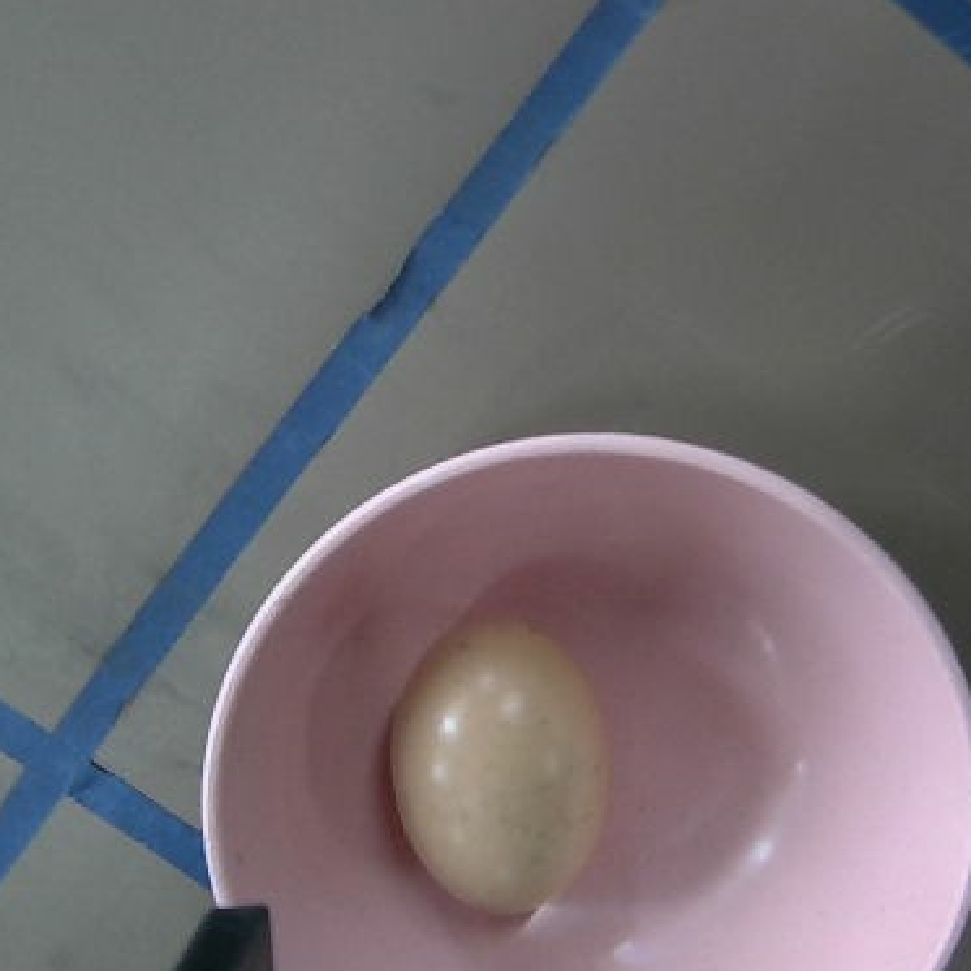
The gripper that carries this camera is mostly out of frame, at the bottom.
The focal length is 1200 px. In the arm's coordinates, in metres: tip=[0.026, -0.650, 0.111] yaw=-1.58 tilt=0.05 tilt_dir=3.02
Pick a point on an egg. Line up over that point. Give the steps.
Egg: at (498, 764)
Going straight down, the gripper lands at: (600, 713)
Gap right in the image ≈ -0.021 m
Gap up in the image ≈ -0.006 m
Image right, in the arm's axes = (cos(yaw), sin(yaw)) = (cos(-1.58), sin(-1.58)) = (-0.009, -1.000)
Image up, in the arm's axes = (-sin(yaw), cos(yaw)) = (1.000, -0.009)
Move = gap right · image right + gap up · image up = -0.021 · (-0.009, -1.000) + (-0.006) · (1.000, -0.009) = (-0.006, 0.021) m
Goal = tip + move = (0.026, -0.650) + (-0.006, 0.021) = (0.020, -0.629) m
Length of the move = √((-0.006)² + 0.021²) = 0.022 m
Lined up to begin with (within 0.02 m)? 0.022 ≥ 0.02, so no
